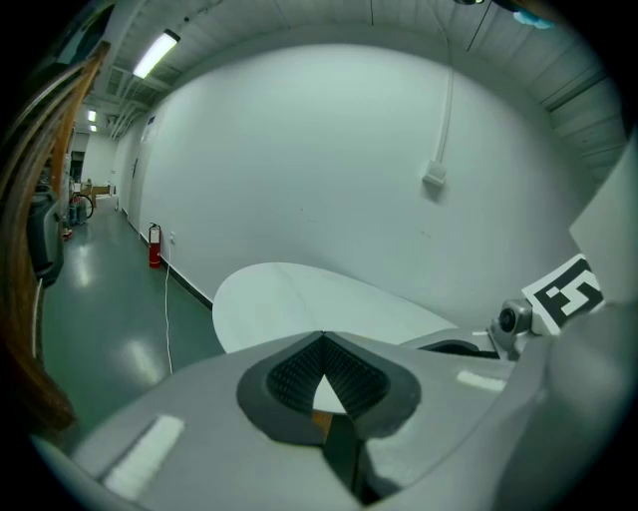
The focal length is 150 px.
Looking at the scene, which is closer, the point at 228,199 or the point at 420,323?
the point at 420,323

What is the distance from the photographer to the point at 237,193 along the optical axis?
2.588 ft

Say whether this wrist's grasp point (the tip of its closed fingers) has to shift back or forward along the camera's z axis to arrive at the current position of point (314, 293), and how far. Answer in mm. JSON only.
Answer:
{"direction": "forward", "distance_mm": 335}

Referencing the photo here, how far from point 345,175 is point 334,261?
1.337ft

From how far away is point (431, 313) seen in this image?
0.583 metres

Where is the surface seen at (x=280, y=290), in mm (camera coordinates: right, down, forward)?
(-110, 93, 397)

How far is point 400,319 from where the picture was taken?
0.449 metres

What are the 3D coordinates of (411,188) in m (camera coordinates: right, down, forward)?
(0.394, -0.302, 0.565)

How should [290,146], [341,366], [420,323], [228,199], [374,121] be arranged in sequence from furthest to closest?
[228,199]
[290,146]
[374,121]
[420,323]
[341,366]

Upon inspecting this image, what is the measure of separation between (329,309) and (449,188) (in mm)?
723

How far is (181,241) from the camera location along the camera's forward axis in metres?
1.023

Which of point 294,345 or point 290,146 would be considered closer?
point 294,345

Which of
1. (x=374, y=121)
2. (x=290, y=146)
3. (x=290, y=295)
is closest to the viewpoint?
(x=290, y=295)

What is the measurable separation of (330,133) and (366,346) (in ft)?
2.742

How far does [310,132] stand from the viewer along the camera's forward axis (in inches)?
24.57

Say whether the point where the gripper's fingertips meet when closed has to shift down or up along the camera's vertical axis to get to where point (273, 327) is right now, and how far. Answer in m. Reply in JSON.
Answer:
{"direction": "down", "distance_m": 0.082}

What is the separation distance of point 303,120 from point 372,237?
0.700 m

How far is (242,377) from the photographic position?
48 millimetres

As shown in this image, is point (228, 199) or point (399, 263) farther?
point (228, 199)

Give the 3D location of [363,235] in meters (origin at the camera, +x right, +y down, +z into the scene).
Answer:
(0.191, -0.099, 0.656)

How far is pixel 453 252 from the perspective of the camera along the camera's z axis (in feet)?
1.837

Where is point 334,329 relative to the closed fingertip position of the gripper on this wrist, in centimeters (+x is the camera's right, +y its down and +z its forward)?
(2.2, 11.0, 20.7)

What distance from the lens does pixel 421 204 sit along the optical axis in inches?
22.29

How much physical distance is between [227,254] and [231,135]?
0.792 meters

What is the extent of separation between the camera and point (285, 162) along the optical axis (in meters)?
0.685

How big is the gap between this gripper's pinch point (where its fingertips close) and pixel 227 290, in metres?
0.300

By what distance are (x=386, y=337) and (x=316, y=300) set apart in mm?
210
